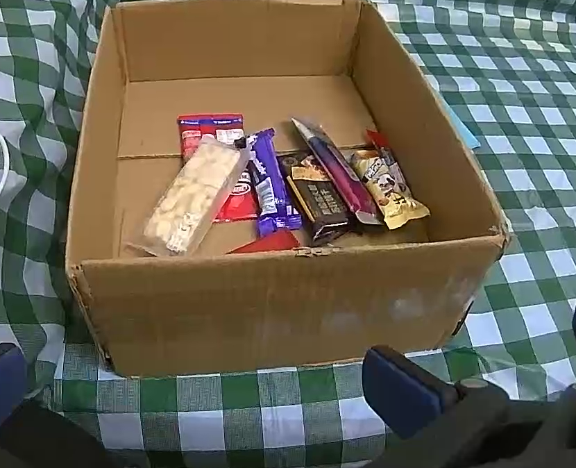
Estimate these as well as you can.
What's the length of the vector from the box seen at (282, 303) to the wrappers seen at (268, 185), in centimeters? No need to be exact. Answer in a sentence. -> The wrappers seen at (268, 185) lie at a distance from the box seen at (282, 303) of about 14 centimeters.
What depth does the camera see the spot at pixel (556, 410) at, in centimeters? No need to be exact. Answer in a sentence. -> The camera is separated from the spot at pixel (556, 410) by 9 centimeters.
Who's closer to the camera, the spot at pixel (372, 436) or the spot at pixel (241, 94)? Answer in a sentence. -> Weighing the spot at pixel (372, 436) against the spot at pixel (241, 94) for camera distance, the nearer is the spot at pixel (372, 436).
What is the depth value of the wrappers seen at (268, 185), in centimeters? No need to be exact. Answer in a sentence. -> Judging by eye, the wrappers seen at (268, 185) are 44 centimeters from the camera.
